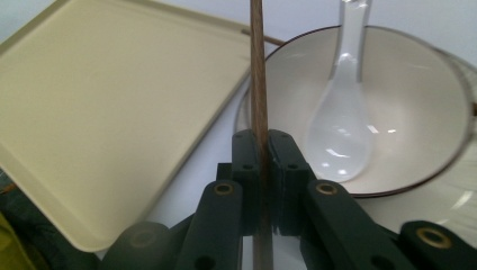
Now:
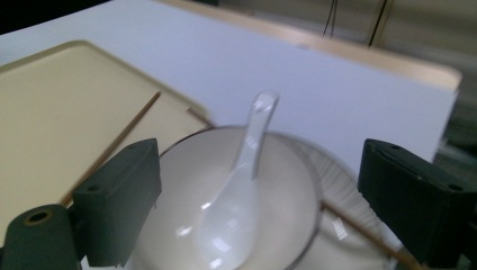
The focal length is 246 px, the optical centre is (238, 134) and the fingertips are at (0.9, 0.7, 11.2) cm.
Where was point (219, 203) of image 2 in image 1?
[324, 113]
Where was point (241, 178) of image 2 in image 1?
[344, 83]
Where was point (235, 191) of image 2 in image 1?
[339, 99]
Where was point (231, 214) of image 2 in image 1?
[339, 123]
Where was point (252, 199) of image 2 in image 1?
[360, 103]
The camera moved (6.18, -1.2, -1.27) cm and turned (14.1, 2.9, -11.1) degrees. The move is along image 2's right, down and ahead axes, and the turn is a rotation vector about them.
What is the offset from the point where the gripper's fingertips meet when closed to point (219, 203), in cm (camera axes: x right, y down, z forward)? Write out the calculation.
Same point in image 1: (324, 113)
Lens distortion: small
Without the rotation = (324, 113) rotated by (-14.1, -2.9, 11.1) degrees = (308, 189)
Parallax in x = 308 - 219 = 89 px
Pixels from centre = 308 - 238 = 70 px
Depth = (focal length · move right - pixels from centre · move ahead) / parallax = (246 · 6.18 - 70 · (-1.27)) / 89 = (1520.28 - (-88.9)) / 89 = 1609.18 / 89 = 18.1 cm
Right of the camera = (x - centre x) · depth / focal length = (219 - 238) · 18.1 / 246 = -1.4 cm
Down from the camera = (y - centre y) · depth / focal length = (203 - 134) · 18.1 / 246 = 5.1 cm
From the fingertips = (right, down, depth) - fingertips = (-1.4, 5.1, 18.1) - (0.9, 0.7, 11.2) = (-2.3, 4.4, 6.9) cm
Would closing now pinch that exact spot? no
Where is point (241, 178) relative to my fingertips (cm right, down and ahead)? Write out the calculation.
Same point in image 1: (344, 83)
Lens distortion: small
Without the rotation = (344, 83) rotated by (-14.1, -2.9, 11.1) degrees = (330, 164)
Parallax in x = 330 - 241 = 89 px
Pixels from centre = 330 - 238 = 92 px
Depth = (focal length · move right - pixels from centre · move ahead) / parallax = (246 · 6.18 - 92 · (-1.27)) / 89 = (1520.28 - (-116.84)) / 89 = 1637.12 / 89 = 18.4 cm
Right of the camera = (x - centre x) · depth / focal length = (241 - 238) · 18.4 / 246 = 0.2 cm
Down from the camera = (y - centre y) · depth / focal length = (178 - 134) · 18.4 / 246 = 3.3 cm
From the fingertips = (right, down, depth) - fingertips = (0.2, 3.3, 18.4) - (0.9, 0.7, 11.2) = (-0.7, 2.6, 7.2) cm
Would closing now pinch that exact spot? no
